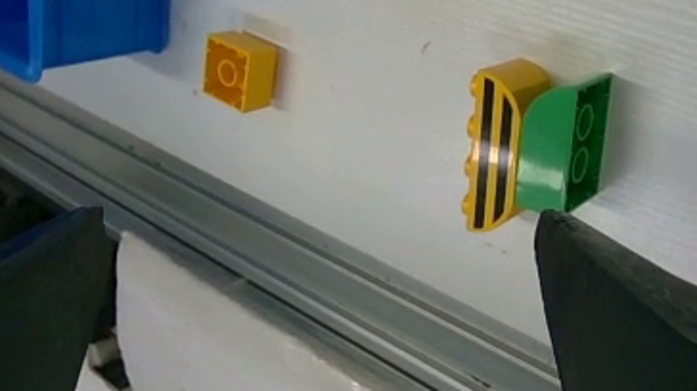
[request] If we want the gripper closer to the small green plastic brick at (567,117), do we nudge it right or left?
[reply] right
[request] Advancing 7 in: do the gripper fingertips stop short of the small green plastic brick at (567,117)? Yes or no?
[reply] no
